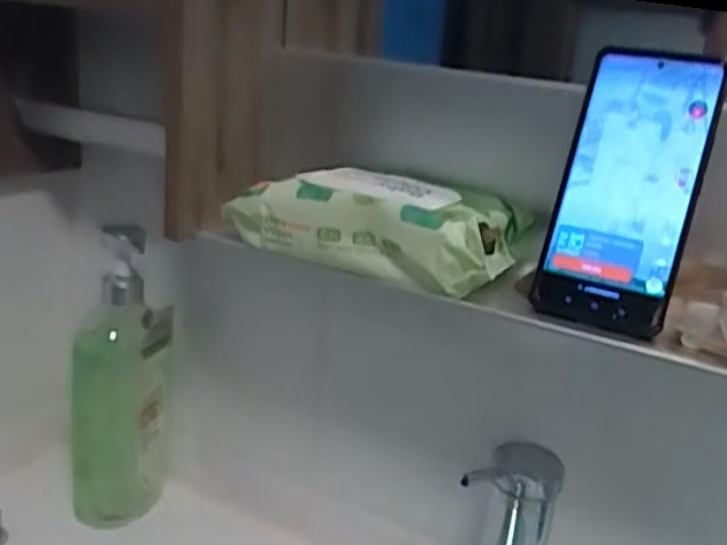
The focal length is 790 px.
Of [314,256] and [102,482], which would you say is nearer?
[314,256]

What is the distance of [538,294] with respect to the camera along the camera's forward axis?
0.48 metres

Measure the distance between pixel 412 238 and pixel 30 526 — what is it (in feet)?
1.60

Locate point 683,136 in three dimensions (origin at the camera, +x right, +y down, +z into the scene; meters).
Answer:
(0.186, -0.079, 0.452)

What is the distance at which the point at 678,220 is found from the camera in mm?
449

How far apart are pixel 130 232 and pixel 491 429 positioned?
0.35m

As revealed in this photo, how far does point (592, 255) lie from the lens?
47.1cm

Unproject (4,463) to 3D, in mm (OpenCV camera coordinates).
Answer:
(-346, 185, 767)

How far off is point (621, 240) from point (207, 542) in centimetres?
49.1

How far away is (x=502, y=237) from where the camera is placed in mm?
512

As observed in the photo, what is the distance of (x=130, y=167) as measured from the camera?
2.200ft

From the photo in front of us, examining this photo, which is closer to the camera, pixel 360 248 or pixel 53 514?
pixel 360 248

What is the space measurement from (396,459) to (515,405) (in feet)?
0.41

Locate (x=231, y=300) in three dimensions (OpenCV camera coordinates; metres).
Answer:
(-0.109, 0.023, 0.657)

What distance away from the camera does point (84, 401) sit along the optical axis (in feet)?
2.39

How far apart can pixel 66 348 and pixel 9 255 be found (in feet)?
0.33

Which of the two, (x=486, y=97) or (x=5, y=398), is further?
(x=5, y=398)

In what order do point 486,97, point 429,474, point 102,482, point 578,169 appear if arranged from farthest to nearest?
point 102,482, point 429,474, point 486,97, point 578,169

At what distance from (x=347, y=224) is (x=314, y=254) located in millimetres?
34

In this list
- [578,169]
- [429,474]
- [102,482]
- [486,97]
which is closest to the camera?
[578,169]

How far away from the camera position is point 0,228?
691mm

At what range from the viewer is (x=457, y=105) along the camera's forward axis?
2.040 ft

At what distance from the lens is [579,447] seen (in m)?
0.64
